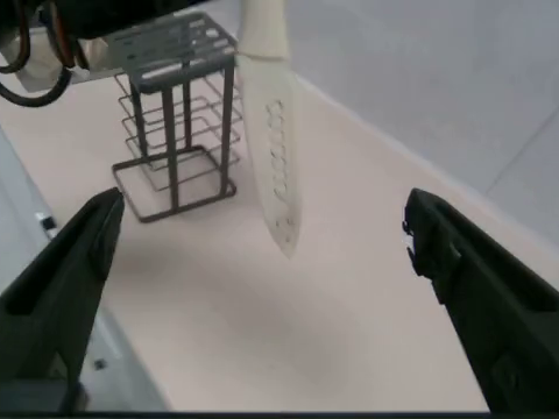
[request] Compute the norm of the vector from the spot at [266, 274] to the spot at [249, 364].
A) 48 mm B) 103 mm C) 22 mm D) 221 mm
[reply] B
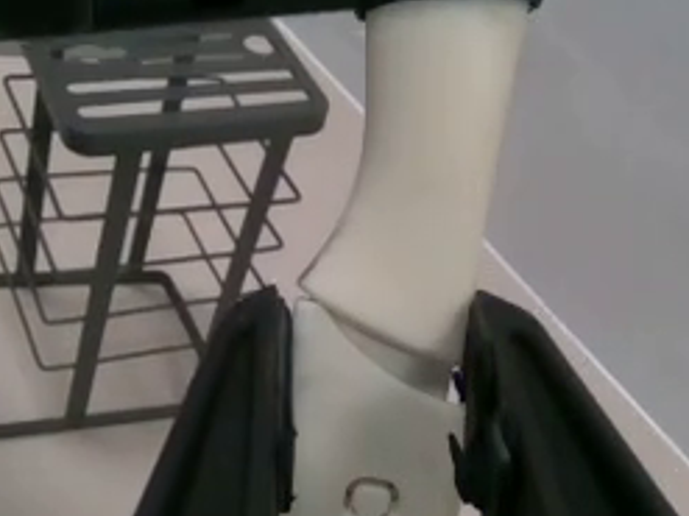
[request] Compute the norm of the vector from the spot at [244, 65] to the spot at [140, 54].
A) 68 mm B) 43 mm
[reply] B
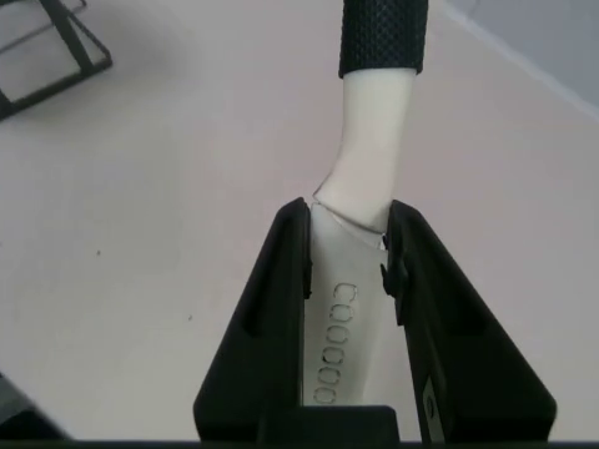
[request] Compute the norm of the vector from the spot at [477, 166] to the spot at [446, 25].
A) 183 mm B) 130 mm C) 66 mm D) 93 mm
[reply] A
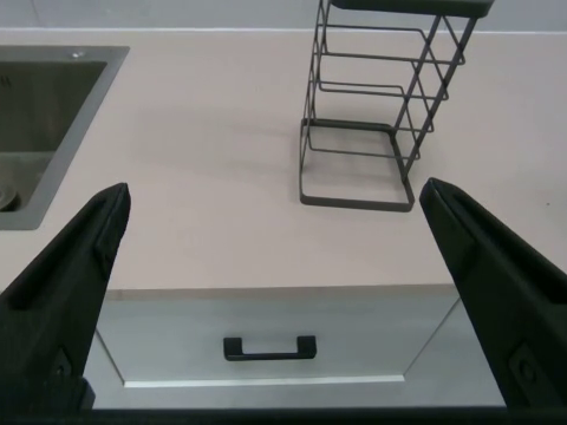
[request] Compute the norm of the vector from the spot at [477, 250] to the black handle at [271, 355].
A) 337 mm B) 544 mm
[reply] A
